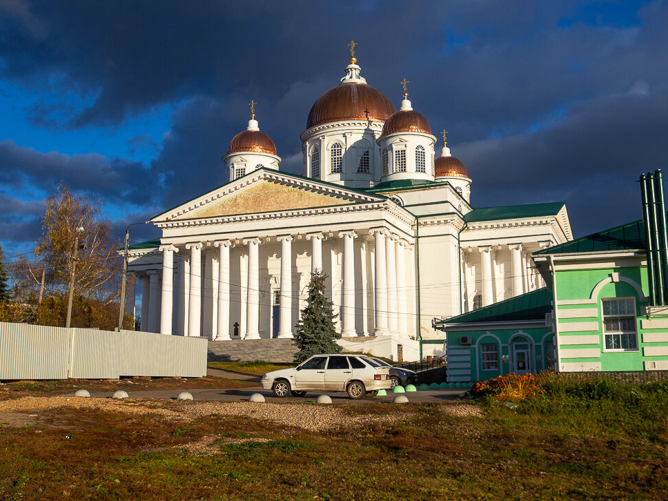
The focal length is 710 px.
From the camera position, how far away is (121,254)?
51.5 m

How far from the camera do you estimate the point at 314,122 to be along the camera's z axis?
58.7 meters

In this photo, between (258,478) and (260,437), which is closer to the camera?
(258,478)

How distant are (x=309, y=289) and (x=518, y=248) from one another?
2167 cm

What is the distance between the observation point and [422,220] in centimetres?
5098

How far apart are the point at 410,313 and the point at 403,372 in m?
20.4

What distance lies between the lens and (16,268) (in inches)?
1933

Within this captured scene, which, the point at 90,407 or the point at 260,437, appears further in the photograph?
the point at 90,407

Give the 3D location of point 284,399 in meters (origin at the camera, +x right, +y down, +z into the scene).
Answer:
(-1.51, 4.58, 21.78)

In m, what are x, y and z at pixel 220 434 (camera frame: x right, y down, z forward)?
(-2.08, 3.38, 13.06)

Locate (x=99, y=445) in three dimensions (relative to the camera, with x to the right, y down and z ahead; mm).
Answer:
(-3799, 3165, 11604)

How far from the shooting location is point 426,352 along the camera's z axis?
4669 centimetres

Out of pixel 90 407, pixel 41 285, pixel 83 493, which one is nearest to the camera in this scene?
pixel 83 493

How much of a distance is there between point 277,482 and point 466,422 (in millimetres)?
6337

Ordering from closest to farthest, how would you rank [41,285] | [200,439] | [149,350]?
[200,439] → [149,350] → [41,285]

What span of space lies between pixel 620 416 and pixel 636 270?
4970mm

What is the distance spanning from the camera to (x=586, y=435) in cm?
1341

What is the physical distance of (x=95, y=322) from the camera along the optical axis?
158 feet

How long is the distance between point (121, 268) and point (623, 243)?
41.2 m

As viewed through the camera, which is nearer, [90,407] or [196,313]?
[90,407]

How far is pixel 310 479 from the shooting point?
31.3 feet

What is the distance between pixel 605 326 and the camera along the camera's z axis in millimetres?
18397

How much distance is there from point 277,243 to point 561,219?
2244 centimetres
